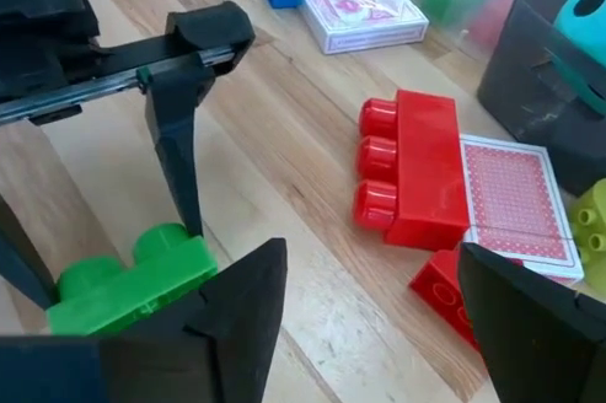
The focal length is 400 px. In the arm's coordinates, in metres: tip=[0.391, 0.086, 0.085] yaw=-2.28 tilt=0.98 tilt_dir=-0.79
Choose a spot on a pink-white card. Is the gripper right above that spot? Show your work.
Pink-white card: at (362, 15)
Going straight down, the gripper lands at: (333, 347)
Error right in the picture ≈ 0.018 m
Error up in the picture ≈ 0.248 m
Picture right, in the arm's axes = (cos(yaw), sin(yaw)) = (cos(-2.28), sin(-2.28)) = (-0.651, -0.759)
Picture up, in the arm's axes = (-sin(yaw), cos(yaw)) = (0.759, -0.651)
Move = error right × picture right + error up × picture up = 0.018 × (-0.651, -0.759) + 0.248 × (0.759, -0.651) = (0.177, -0.175) m
Target = tip + move = (0.391, 0.086) + (0.177, -0.175) = (0.568, -0.089) m
Distance to move = √(0.177² + (-0.175)²) = 0.249 m
Lined up (within 0.02 m)? 0.249 ≥ 0.02, so no
